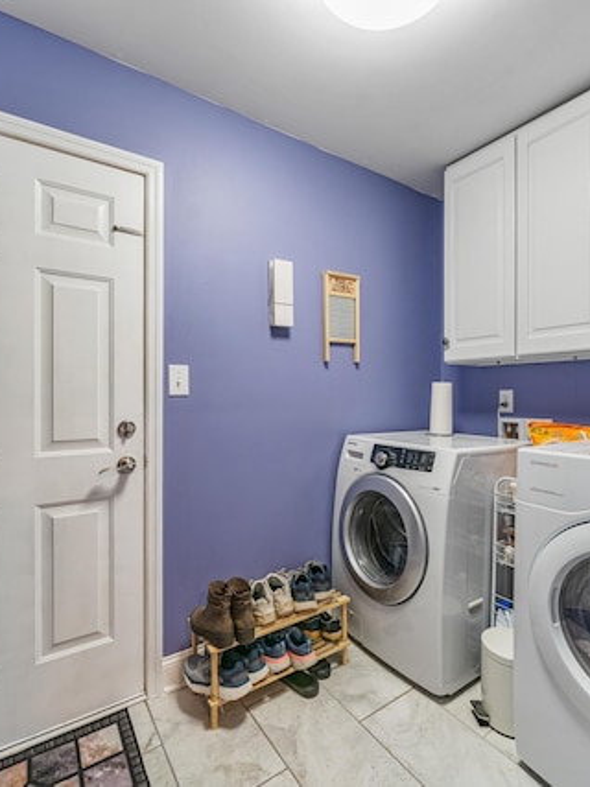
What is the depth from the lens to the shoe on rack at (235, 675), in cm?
148.9
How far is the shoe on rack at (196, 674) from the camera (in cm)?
153.0
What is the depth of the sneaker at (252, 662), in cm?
156.2
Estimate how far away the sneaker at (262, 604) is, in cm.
161.0
